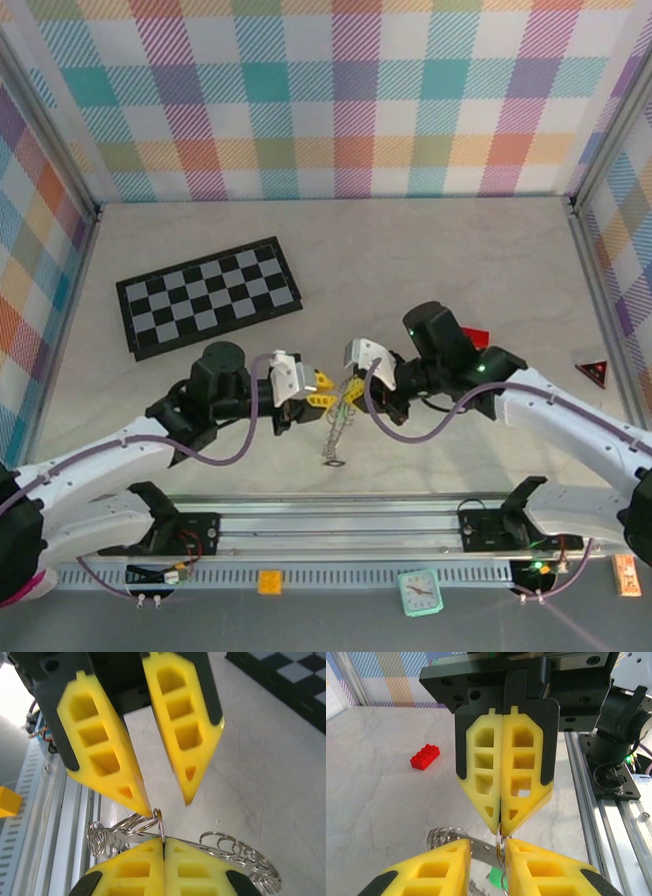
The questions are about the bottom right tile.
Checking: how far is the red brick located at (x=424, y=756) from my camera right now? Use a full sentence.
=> Looking through the camera, the red brick located at (x=424, y=756) is about 0.419m away.
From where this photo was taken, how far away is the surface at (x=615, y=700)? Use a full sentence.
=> Looking through the camera, the surface at (x=615, y=700) is about 0.302m away.
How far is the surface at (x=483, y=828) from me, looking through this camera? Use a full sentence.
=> The camera's distance to the surface at (x=483, y=828) comes out to 0.307m.
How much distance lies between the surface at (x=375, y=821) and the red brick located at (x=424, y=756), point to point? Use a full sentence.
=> Measured point to point, the surface at (x=375, y=821) and the red brick located at (x=424, y=756) are 0.156m apart.
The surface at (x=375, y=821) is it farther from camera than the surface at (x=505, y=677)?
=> Yes
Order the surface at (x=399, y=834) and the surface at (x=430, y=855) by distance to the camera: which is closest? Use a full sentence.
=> Measured from the camera, the closer of the surface at (x=399, y=834) and the surface at (x=430, y=855) is the surface at (x=430, y=855).
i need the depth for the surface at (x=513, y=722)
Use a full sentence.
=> The surface at (x=513, y=722) has a depth from the camera of 0.095m.
